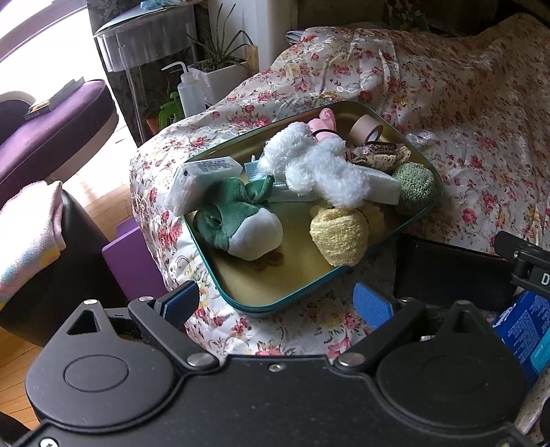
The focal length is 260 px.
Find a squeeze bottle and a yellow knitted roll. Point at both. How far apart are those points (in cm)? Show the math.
Squeeze bottle: at (189, 93), depth: about 55.7 cm
Yellow knitted roll: at (339, 234), depth: about 20.5 cm
Offset across the image: about 43.1 cm
Depth offset = 55.7 - 20.5 = 35.2 cm
Straight-line distance = sqrt(offset across the image^2 + depth offset^2) = sqrt(43.1^2 + 35.2^2) = 55.6 cm
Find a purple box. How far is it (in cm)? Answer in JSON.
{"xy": [134, 261], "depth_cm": 47.9}
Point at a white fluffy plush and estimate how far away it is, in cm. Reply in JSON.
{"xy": [320, 169], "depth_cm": 21.6}
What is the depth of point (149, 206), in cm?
34.5
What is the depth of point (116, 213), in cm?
77.8
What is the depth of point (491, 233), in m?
0.260
